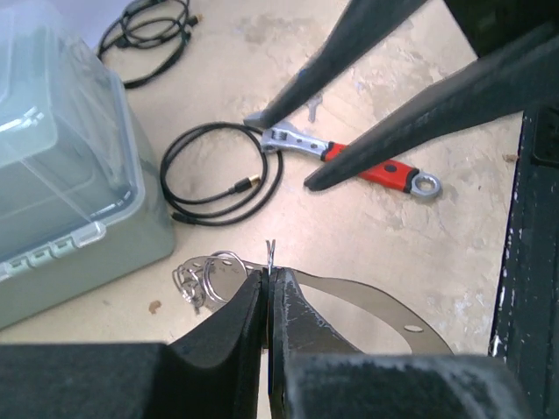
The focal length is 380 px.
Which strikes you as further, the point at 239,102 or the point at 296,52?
the point at 296,52

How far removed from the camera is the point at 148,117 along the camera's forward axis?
566mm

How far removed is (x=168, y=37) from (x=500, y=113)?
0.678m

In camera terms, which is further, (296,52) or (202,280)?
(296,52)

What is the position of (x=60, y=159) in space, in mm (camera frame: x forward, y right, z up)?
(280, -160, 37)

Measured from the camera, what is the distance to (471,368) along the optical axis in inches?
1.36

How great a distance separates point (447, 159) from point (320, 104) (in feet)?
0.597

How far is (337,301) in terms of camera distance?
36.3cm

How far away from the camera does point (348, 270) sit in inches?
14.84

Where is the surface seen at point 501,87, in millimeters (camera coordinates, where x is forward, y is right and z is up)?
(89, 54, 30)

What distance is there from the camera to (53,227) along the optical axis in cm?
32.0

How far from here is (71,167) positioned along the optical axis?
289 mm

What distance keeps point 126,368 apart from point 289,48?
24.27 inches

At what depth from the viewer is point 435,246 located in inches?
14.66

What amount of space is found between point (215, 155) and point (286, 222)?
144mm

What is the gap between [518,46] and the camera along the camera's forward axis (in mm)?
101

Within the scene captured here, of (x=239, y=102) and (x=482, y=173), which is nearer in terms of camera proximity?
(x=482, y=173)

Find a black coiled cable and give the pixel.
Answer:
(218, 175)
